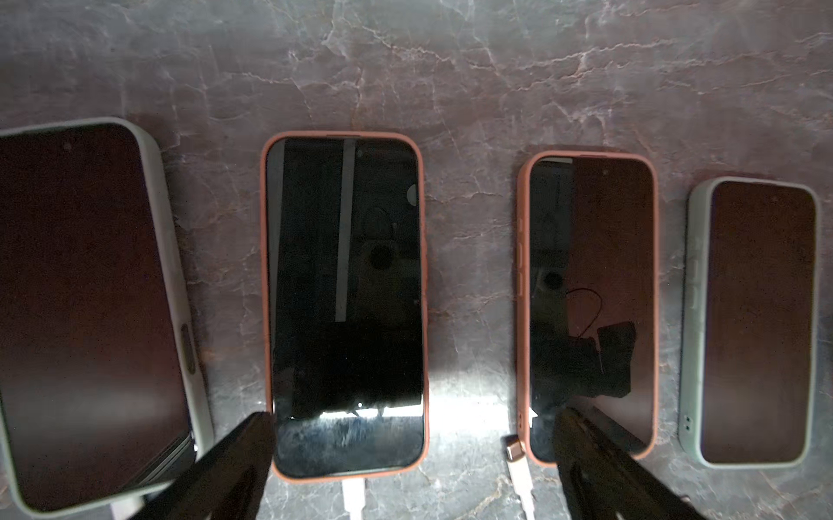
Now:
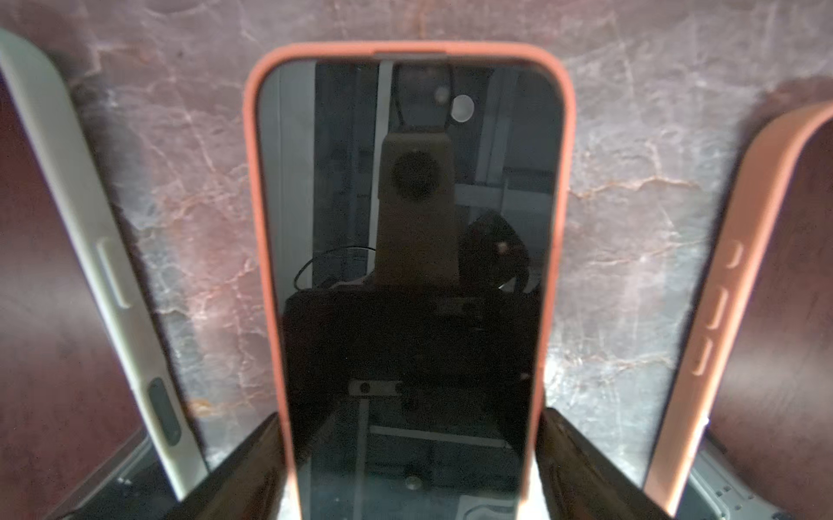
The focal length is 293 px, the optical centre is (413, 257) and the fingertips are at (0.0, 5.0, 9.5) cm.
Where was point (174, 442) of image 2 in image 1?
[192, 372]
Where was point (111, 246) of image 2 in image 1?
[171, 237]
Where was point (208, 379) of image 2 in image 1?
[218, 331]
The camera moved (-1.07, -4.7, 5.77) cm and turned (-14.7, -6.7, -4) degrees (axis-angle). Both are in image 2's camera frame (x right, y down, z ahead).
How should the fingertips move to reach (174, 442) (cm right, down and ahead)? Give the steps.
In image 1: (192, 372)
Lens distortion: small
Corrected for the turn = (192, 372) rotated by (14.7, 6.7, 4) degrees = (248, 274)
Parallax in y = 274 - 442 = -168 px
Pixels from centre = 274 - 257 = 17 px
Depth = (focal length * move down - pixels from centre * move ahead) / parallax = (293 * (-4.7) - 17 * 5.77) / (-168) = (-1377.1 - 98.09) / (-168) = -1475.19 / (-168) = 8.8 cm
Right of the camera: about -7.2 cm
Down from the camera: about 5.2 cm
From the fingertips = (right, down, depth) - fingertips = (-7.2, 5.2, 8.8) - (0.0, 5.0, 9.5) = (-7.2, 0.2, -0.7) cm
Between the fingers? no
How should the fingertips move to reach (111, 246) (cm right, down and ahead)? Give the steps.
In image 1: (171, 237)
Lens distortion: small
Corrected for the turn = (171, 237) rotated by (14.7, 6.7, 4) degrees = (217, 148)
Parallax in x = 217 - 111 = 106 px
Pixels from centre = 217 - 413 = -196 px
Depth = (focal length * move right - pixels from centre * move ahead) / parallax = (293 * (-1.07) - (-196) * 5.77) / 106 = (-313.51 - (-1130.92)) / 106 = 817.41 / 106 = 7.7 cm
Right of the camera = (x - centre x) * depth / focal length = (111 - 413) * 7.7 / 293 = -7.9 cm
Down from the camera = (y - centre y) * depth / focal length = (246 - 257) * 7.7 / 293 = -0.3 cm
From the fingertips = (right, down, depth) - fingertips = (-7.9, -0.3, 7.7) - (0.0, 5.0, 9.5) = (-7.9, -5.3, -1.8) cm
Between the fingers? no
